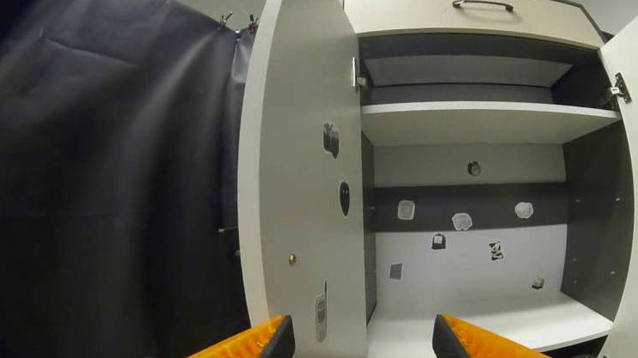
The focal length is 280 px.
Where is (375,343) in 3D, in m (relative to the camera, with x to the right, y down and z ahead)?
(0.083, 0.313, 0.375)

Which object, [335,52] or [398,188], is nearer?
[335,52]

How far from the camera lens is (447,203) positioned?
569 millimetres

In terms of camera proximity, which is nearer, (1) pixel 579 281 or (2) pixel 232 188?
(1) pixel 579 281

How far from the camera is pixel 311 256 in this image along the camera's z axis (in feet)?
0.63

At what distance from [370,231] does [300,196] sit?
378 mm

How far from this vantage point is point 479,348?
3.07 inches

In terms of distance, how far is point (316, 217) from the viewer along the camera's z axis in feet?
0.68

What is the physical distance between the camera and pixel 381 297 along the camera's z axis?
58.7 centimetres

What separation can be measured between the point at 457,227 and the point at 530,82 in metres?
0.47

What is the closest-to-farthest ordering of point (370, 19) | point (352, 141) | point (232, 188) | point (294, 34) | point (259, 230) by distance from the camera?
1. point (259, 230)
2. point (294, 34)
3. point (352, 141)
4. point (370, 19)
5. point (232, 188)

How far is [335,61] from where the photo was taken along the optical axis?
0.28 m

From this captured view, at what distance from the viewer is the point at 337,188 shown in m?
0.27

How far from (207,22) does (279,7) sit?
0.83m

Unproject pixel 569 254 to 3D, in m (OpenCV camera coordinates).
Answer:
(0.581, 0.194, 0.420)

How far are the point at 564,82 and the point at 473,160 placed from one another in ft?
1.11

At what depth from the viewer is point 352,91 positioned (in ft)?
1.14

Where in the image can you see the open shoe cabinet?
(475, 122)
